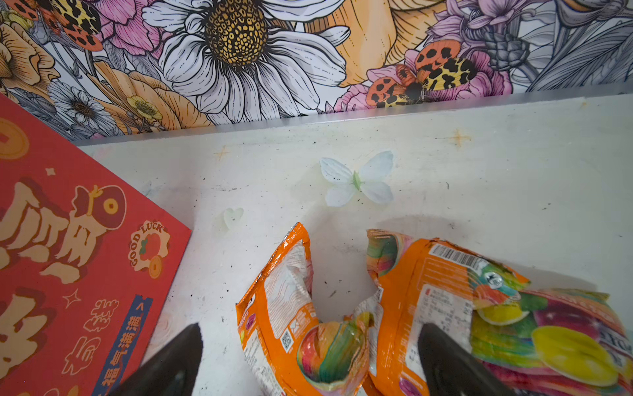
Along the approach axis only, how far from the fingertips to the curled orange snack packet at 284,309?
Approx. 7 cm
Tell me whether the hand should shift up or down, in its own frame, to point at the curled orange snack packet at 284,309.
Down
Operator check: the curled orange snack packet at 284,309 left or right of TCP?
Left
